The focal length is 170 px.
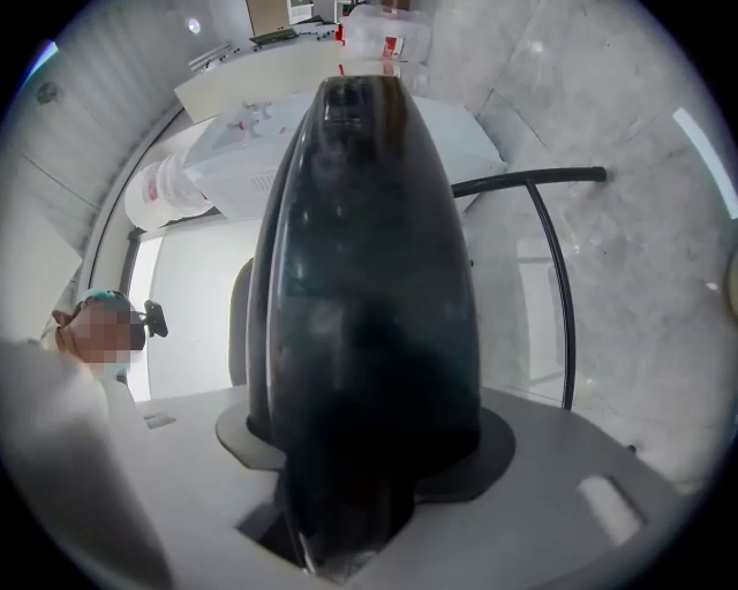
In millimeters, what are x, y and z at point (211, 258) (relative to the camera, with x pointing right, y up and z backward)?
(-993, 190, -862)

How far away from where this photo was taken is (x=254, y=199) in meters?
0.402

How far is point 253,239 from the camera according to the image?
0.917 m

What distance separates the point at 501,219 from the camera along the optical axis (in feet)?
1.243

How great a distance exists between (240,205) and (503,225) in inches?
28.80

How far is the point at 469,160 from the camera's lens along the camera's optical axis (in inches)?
12.98

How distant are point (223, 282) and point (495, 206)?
1304 millimetres

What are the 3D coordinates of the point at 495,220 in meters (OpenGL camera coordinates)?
(0.343, 0.187, -0.399)

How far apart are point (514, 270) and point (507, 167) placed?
0.269 metres

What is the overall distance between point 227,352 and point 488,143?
4.595 feet

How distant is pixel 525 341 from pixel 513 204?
334 millimetres

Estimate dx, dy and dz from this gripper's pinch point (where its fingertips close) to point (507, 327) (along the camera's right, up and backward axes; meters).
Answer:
(0.360, -0.047, -0.265)

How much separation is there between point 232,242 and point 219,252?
10.6 cm

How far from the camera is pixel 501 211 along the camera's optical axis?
375 millimetres

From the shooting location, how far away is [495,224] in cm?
40.0

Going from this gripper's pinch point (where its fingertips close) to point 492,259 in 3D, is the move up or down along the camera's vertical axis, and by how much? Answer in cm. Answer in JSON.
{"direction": "up", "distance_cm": 13.4}

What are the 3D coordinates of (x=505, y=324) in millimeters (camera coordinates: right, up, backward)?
(351, -92, -379)

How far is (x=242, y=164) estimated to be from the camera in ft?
0.934

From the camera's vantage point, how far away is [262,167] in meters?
0.310

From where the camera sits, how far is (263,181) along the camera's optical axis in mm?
348
